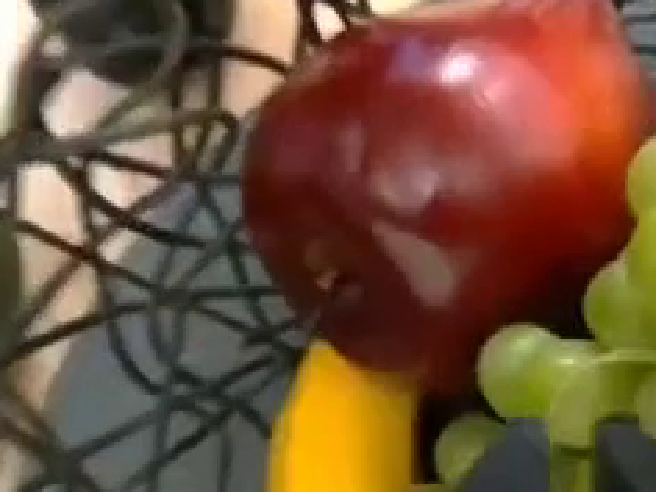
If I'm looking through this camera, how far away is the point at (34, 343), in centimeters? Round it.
Estimated at 28 cm.
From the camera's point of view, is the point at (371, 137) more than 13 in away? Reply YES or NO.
NO
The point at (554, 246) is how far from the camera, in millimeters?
The point at (554, 246) sits about 146 mm away.
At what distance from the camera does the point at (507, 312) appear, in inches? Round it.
About 6 in from the camera.
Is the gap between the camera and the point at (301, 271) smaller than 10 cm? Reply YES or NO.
NO
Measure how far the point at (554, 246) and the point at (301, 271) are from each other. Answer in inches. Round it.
They're about 2 in apart.
